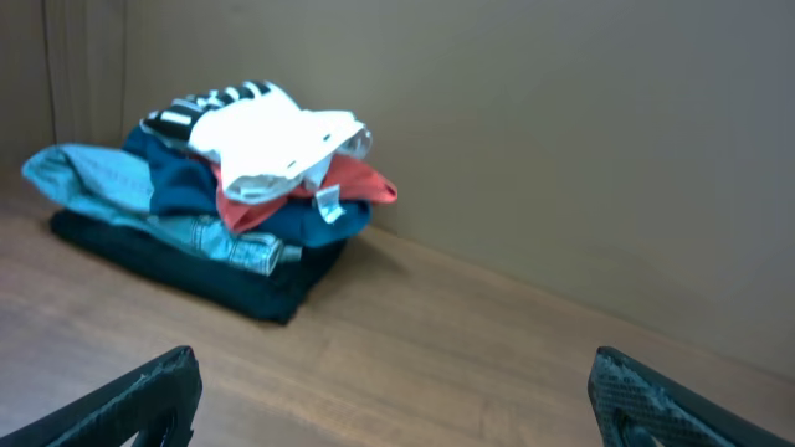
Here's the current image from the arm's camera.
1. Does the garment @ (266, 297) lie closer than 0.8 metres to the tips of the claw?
yes
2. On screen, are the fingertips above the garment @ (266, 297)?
no
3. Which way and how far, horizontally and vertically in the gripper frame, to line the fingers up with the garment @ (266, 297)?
left by 0.130 metres / down by 0.168 metres
